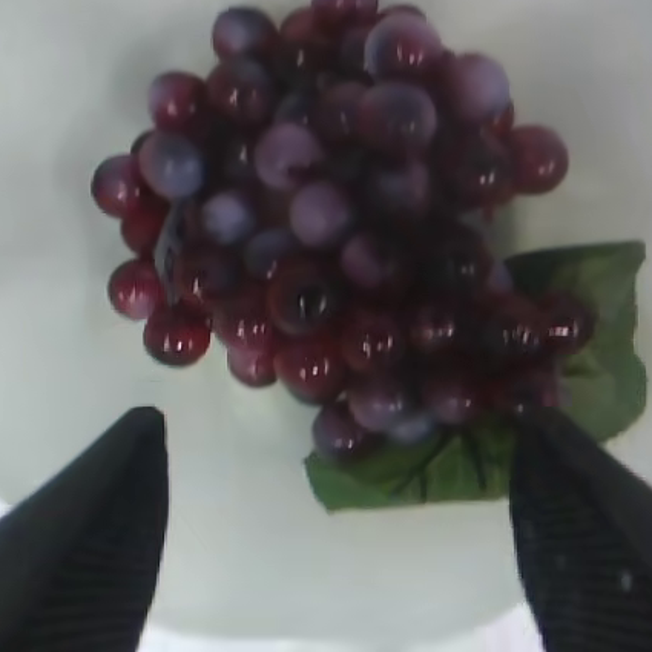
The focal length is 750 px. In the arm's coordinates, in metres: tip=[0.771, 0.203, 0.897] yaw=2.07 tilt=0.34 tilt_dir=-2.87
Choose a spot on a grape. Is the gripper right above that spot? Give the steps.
Grape: at (321, 210)
Spot straight below the gripper: (316, 377)
Gap right in the picture ≈ 0.001 m
Gap up in the picture ≈ 0.041 m
Picture right, in the arm's axes = (cos(yaw), sin(yaw)) = (cos(2.07), sin(2.07)) = (-0.479, 0.878)
Picture up, in the arm's axes = (-sin(yaw), cos(yaw)) = (-0.878, -0.479)
Move = gap right × picture right + gap up × picture up = 0.001 × (-0.479, 0.878) + 0.041 × (-0.878, -0.479) = (-0.036, -0.019) m
Goal = tip + move = (0.771, 0.203) + (-0.036, -0.019) = (0.735, 0.184) m
Distance to move = √((-0.036)² + (-0.019)²) = 0.041 m
Lined up (within 0.02 m)? 0.041 ≥ 0.02, so no
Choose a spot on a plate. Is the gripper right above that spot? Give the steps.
Plate: at (100, 0)
Spot straight below the gripper: (316, 377)
Gap right in the picture ≈ -0.056 m
Gap up in the picture ≈ 0.096 m
Picture right, in the arm's axes = (cos(yaw), sin(yaw)) = (cos(2.07), sin(2.07)) = (-0.479, 0.878)
Picture up, in the arm's axes = (-sin(yaw), cos(yaw)) = (-0.878, -0.479)
Move = gap right × picture right + gap up × picture up = -0.056 × (-0.479, 0.878) + 0.096 × (-0.878, -0.479) = (-0.057, -0.095) m
Goal = tip + move = (0.771, 0.203) + (-0.057, -0.095) = (0.714, 0.108) m
Distance to move = √((-0.057)² + (-0.095)²) = 0.111 m
Lined up (within 0.02 m)? 0.111 ≥ 0.02, so no
